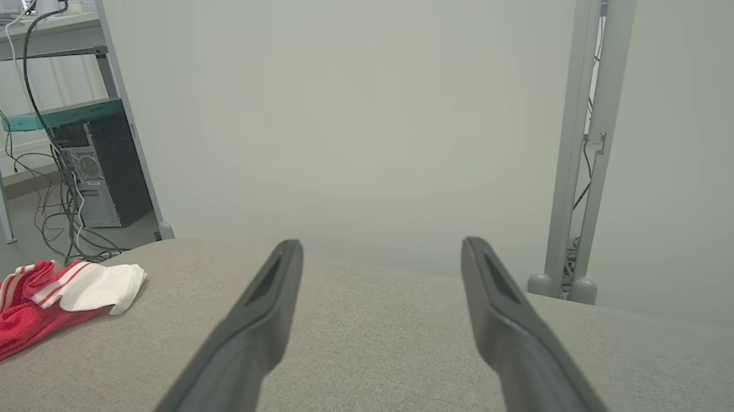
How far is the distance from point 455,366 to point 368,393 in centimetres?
8.1

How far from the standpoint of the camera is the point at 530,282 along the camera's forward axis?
2.385 feet

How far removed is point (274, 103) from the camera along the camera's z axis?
32.04 inches

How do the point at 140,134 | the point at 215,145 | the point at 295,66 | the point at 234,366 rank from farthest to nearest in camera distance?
1. the point at 140,134
2. the point at 215,145
3. the point at 295,66
4. the point at 234,366

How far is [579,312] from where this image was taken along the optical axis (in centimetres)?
42.1

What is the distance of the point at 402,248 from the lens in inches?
32.23

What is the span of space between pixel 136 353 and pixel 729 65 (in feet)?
2.604

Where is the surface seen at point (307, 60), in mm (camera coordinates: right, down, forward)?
(-112, -274, 751)

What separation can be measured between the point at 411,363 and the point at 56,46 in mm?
1322

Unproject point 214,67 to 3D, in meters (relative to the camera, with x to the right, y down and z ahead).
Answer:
(-0.321, -0.292, 0.838)

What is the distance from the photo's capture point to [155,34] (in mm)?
861

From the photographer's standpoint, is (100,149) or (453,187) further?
(100,149)

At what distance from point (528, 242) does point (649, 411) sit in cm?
44.3

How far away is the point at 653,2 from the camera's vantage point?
0.514 metres

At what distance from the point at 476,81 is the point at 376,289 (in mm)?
387

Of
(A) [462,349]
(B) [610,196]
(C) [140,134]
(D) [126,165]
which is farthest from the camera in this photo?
(D) [126,165]

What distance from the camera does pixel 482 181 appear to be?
27.58 inches

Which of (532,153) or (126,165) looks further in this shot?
(126,165)

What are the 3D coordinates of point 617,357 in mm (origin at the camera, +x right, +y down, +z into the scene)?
(225, 136, 340)

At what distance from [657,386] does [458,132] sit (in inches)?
18.79

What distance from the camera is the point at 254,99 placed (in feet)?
2.716

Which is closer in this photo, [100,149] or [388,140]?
[388,140]

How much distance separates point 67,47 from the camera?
1.097 metres
